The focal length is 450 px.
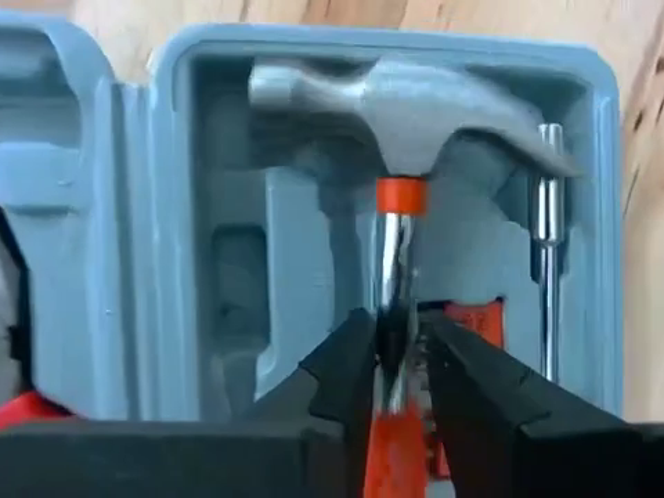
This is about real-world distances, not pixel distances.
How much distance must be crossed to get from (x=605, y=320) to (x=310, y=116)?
0.100 metres

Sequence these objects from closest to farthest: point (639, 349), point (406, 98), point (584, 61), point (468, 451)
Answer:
point (468, 451)
point (406, 98)
point (584, 61)
point (639, 349)

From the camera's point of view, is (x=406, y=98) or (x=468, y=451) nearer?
(x=468, y=451)

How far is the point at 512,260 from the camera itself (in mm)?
122

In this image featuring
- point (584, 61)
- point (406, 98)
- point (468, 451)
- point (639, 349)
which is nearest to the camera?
point (468, 451)

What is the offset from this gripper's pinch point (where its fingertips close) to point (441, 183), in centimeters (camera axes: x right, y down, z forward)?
(1.2, -3.7, 0.5)

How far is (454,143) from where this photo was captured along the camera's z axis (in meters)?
0.110

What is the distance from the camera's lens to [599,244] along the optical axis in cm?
12.4

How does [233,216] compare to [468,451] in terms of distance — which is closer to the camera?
[468,451]

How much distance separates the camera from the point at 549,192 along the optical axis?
119 mm

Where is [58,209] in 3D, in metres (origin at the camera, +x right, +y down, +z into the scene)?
(-0.065, -0.009, 0.110)

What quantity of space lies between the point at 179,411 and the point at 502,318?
0.088 meters

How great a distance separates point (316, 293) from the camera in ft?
0.386

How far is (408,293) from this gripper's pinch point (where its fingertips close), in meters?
0.014

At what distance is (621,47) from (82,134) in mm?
171

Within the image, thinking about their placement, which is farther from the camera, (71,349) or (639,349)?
(639,349)

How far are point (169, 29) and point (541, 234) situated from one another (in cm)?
11.9

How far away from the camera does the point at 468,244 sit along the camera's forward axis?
117mm

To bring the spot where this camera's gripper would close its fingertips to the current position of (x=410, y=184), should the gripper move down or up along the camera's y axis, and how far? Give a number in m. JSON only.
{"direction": "up", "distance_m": 0.034}

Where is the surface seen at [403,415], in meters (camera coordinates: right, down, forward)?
(0.016, 0.036, 0.096)

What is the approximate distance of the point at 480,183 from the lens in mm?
116

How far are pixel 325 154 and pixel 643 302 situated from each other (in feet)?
0.418

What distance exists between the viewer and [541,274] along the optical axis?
12.4 centimetres

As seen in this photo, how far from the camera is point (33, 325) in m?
0.111

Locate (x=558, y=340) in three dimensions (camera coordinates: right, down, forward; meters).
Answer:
(0.065, 0.027, 0.125)

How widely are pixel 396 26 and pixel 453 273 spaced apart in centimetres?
7.9

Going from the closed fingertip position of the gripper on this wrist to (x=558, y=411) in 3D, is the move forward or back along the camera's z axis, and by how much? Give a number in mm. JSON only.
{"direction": "back", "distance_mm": 50}
